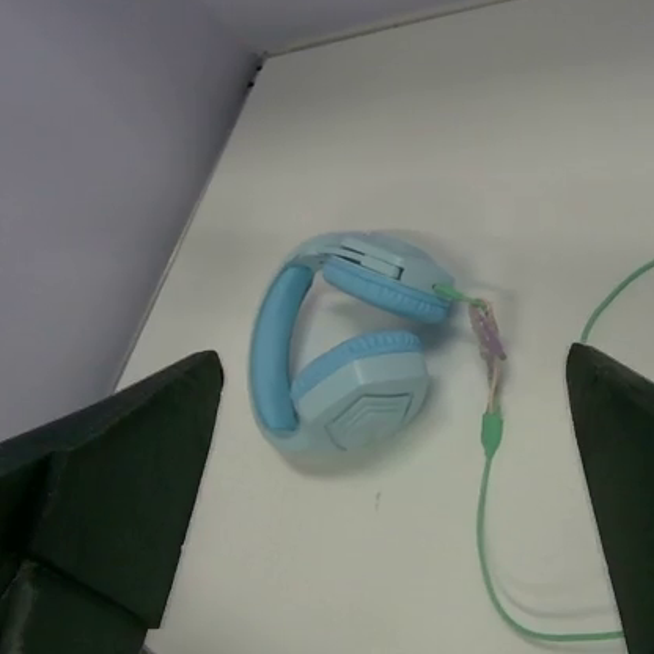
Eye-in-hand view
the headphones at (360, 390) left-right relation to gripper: Left
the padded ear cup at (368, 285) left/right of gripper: Left
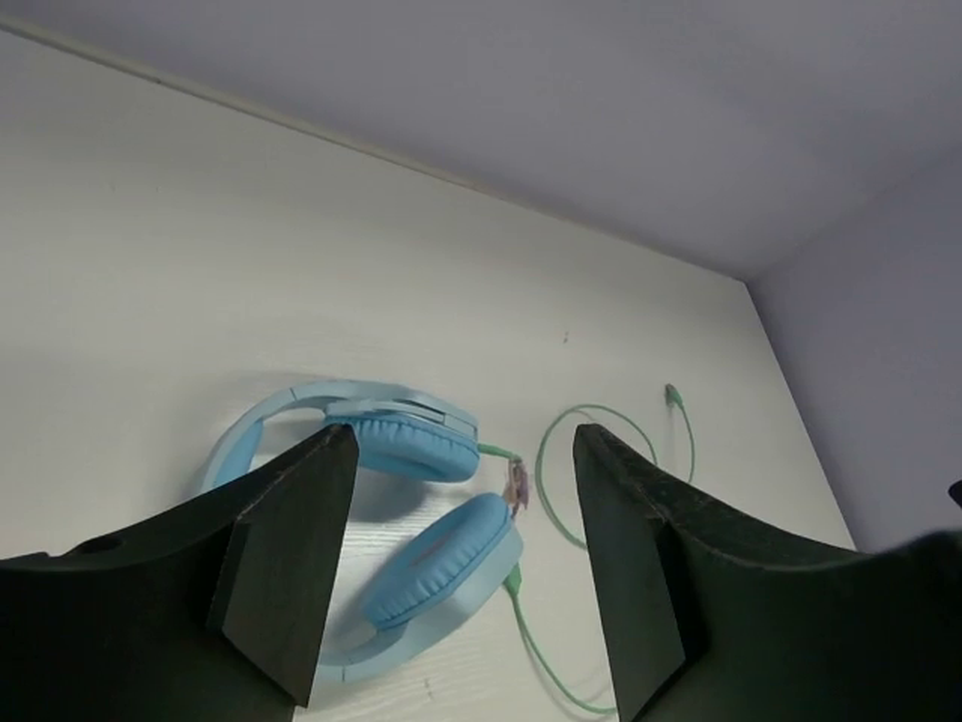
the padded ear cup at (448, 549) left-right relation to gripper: Left
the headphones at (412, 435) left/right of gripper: Left
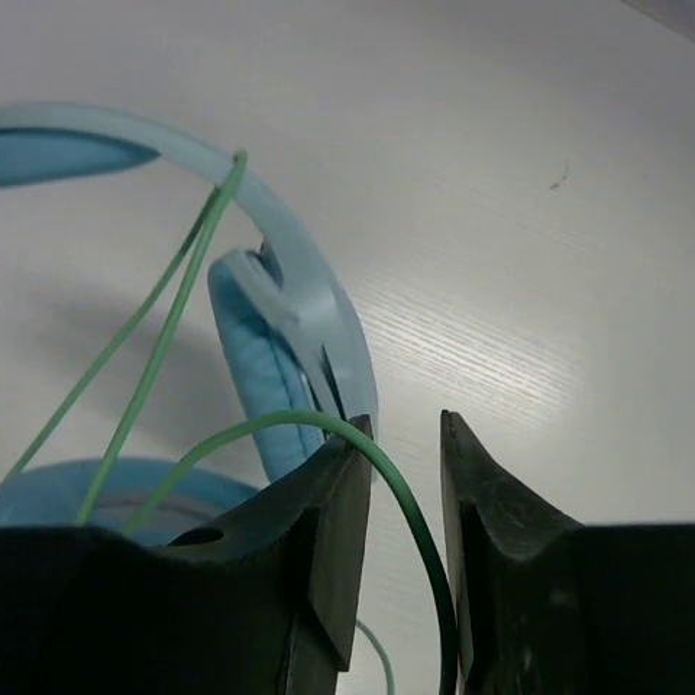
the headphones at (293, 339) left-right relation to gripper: Left
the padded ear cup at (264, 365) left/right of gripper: Left
